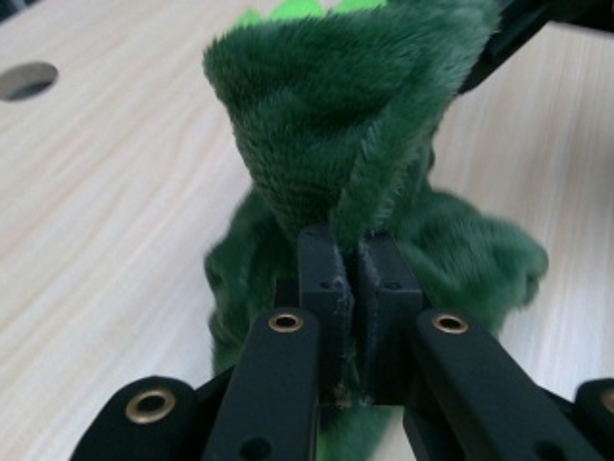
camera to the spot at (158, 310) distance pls About 0.207 meters.
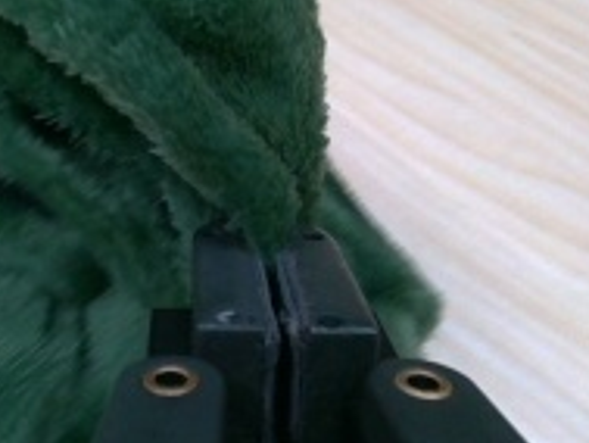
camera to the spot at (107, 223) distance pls About 0.112 meters.
